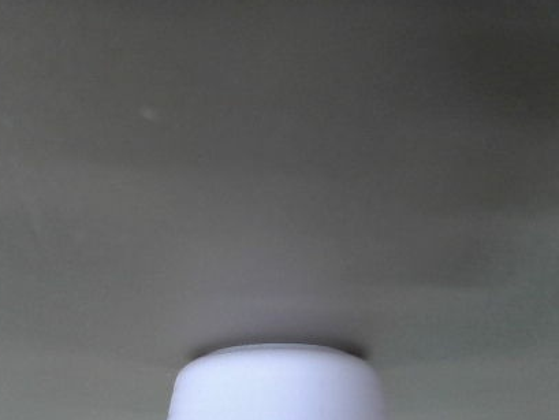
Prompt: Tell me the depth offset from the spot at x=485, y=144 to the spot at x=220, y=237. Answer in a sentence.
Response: The distance from the camera to the spot at x=220, y=237 exceeds that to the spot at x=485, y=144 by 25 mm.

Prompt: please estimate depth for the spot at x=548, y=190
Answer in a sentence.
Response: In camera coordinates, the spot at x=548, y=190 has a depth of 88 mm.

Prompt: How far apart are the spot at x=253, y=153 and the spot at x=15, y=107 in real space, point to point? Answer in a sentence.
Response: Between the spot at x=253, y=153 and the spot at x=15, y=107, the distance is 27 mm.

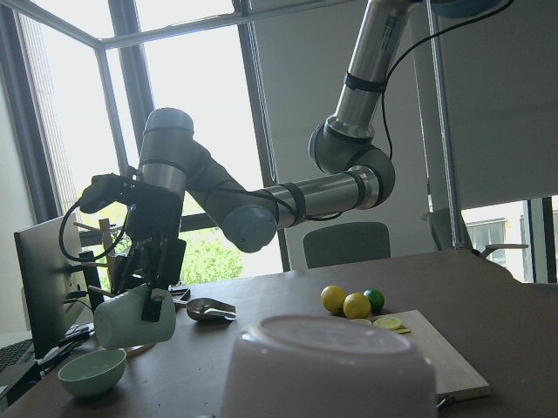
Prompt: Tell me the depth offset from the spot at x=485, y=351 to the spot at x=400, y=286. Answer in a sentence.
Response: The distance from the camera to the spot at x=400, y=286 exceeds that to the spot at x=485, y=351 by 419 mm.

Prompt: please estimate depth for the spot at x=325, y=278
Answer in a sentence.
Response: In camera coordinates, the spot at x=325, y=278 has a depth of 1379 mm.

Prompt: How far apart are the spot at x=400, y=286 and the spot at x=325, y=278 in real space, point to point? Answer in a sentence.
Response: Between the spot at x=400, y=286 and the spot at x=325, y=278, the distance is 263 mm.

